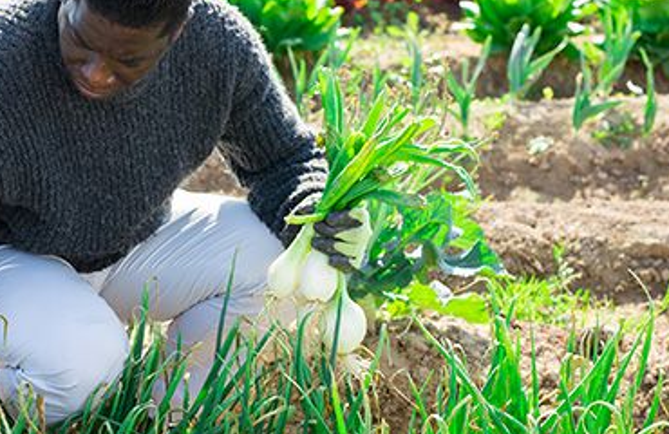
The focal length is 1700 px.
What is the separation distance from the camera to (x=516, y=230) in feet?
12.8

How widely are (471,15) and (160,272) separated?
9.09ft

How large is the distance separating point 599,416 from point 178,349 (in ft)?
2.01

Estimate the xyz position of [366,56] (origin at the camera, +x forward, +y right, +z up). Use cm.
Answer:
(527, 10, 49)

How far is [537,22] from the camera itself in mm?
5038

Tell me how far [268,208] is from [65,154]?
0.45 m

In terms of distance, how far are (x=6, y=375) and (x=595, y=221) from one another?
5.83 feet

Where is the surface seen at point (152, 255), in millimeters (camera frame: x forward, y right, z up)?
(2987, -321, -68)

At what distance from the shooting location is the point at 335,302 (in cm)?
271

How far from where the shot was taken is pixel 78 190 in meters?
2.75

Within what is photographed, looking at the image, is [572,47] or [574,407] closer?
[574,407]

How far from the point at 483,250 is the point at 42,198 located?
780mm

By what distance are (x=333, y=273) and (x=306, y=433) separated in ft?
1.11

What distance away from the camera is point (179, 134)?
9.29 ft

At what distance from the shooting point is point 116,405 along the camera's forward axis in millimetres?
2501

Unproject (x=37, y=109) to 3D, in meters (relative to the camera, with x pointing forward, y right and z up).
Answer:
(2.64, -0.46, 0.17)

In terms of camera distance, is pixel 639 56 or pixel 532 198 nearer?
pixel 532 198

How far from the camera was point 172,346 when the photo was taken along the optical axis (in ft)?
9.93

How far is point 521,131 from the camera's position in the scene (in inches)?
180

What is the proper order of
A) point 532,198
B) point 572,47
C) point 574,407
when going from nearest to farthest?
point 574,407, point 532,198, point 572,47

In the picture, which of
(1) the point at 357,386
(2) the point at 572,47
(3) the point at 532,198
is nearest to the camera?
(1) the point at 357,386

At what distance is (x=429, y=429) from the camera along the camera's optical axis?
236 cm

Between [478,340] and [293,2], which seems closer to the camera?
[478,340]
